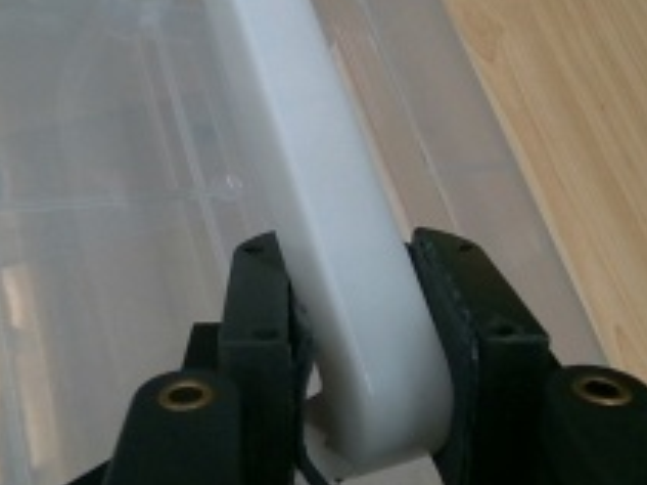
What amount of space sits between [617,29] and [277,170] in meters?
0.405

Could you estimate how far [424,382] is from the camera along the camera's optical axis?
8.6 cm

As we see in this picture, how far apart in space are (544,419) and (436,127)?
1.080 ft

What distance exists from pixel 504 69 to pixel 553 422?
370 millimetres

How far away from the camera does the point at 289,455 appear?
7.8 cm

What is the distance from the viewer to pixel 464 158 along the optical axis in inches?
15.09

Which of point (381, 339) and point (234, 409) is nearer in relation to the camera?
point (234, 409)

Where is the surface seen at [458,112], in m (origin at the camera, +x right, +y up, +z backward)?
(0.079, 0.076, -0.393)

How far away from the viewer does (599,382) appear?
7.3 cm

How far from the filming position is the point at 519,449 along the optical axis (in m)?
0.079

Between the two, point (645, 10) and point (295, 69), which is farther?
point (645, 10)

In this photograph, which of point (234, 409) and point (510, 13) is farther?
point (510, 13)

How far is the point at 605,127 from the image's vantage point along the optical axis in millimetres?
402

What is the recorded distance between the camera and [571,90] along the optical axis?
409mm

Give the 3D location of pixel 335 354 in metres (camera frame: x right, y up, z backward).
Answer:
(0.001, -0.015, -0.087)

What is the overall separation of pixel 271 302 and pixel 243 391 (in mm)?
13

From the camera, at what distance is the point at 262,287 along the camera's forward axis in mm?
90

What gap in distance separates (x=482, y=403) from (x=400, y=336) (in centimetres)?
1.5

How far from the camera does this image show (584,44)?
0.422 meters

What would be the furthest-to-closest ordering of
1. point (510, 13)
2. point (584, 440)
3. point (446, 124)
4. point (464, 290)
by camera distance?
point (510, 13)
point (446, 124)
point (464, 290)
point (584, 440)

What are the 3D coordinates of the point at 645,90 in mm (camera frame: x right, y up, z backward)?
(197, 93, -415)

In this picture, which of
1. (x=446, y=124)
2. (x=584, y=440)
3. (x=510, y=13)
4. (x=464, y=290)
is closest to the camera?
(x=584, y=440)
